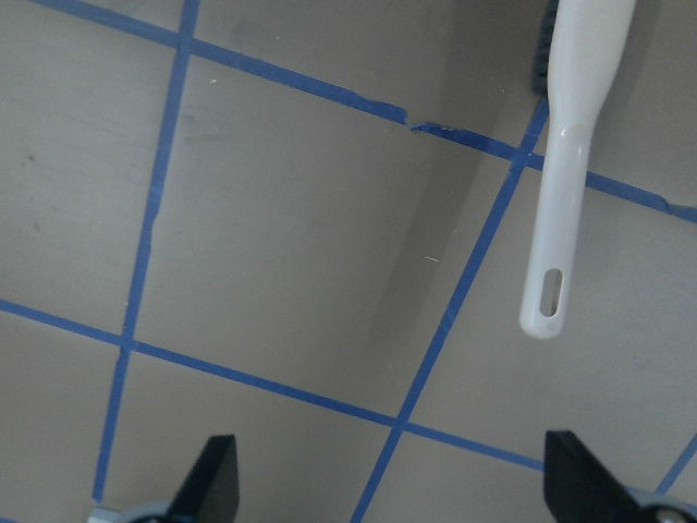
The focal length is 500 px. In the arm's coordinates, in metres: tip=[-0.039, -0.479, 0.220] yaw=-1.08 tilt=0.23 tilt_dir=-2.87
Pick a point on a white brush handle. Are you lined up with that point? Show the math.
White brush handle: pixel (591, 27)
Going straight down, the gripper lands at: (382, 247)
Error right in the picture ≈ 0.110 m
Error up in the picture ≈ 0.140 m
Picture right, in the arm's axes = (cos(yaw), sin(yaw)) = (cos(-1.08), sin(-1.08)) = (0.471, -0.882)
Picture up, in the arm's axes = (-sin(yaw), cos(yaw)) = (0.882, 0.471)
Move = error right * picture right + error up * picture up = 0.110 * (0.471, -0.882) + 0.140 * (0.882, 0.471) = (0.175, -0.031) m
Goal = tip + move = (-0.039, -0.479) + (0.175, -0.031) = (0.136, -0.510) m
Distance to move = sqrt(0.175^2 + (-0.031)^2) = 0.178 m
Lined up (within 0.02 m)? 0.178 >= 0.02, so no
